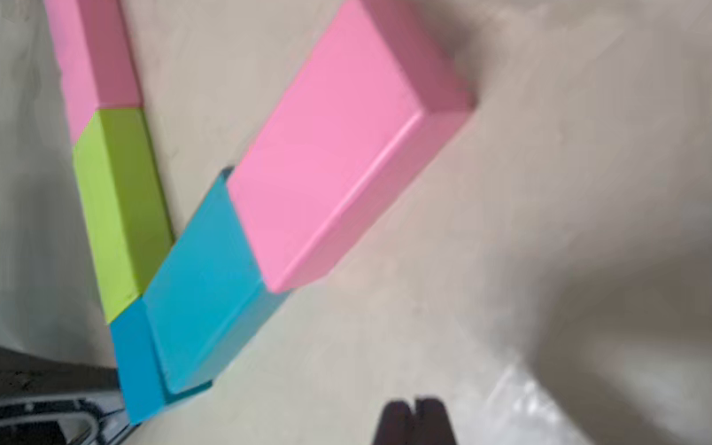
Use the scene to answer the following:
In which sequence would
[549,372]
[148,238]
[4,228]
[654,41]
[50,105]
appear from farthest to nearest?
[4,228], [50,105], [148,238], [549,372], [654,41]

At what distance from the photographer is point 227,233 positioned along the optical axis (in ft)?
0.502

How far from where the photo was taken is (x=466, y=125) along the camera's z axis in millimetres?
112

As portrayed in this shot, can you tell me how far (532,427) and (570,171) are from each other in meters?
0.043

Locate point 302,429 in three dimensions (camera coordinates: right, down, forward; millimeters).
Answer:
(-12, 47, 165)

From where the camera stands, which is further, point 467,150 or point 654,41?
point 467,150

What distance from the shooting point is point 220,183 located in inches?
6.10

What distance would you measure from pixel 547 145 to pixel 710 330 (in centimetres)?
3.5

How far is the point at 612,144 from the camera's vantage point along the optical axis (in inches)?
3.57

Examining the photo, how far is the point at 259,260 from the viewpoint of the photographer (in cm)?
14.2

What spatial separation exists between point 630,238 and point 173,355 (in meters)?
0.130

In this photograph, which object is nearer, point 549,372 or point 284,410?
point 549,372

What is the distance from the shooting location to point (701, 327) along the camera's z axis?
3.34 inches

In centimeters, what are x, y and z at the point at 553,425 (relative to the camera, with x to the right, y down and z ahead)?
(3.4, 3.1, 10.7)

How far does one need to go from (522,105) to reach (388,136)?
0.080 feet

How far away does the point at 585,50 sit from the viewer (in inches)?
3.59

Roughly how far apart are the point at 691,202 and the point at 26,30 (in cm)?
31.6

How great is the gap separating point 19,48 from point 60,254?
105 millimetres

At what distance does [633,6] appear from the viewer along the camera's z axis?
84 mm

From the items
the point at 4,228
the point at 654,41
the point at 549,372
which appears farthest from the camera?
the point at 4,228

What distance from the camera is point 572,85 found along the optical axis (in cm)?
9.4

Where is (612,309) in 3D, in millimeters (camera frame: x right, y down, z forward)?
(41, 12, 95)

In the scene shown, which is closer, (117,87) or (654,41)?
(654,41)
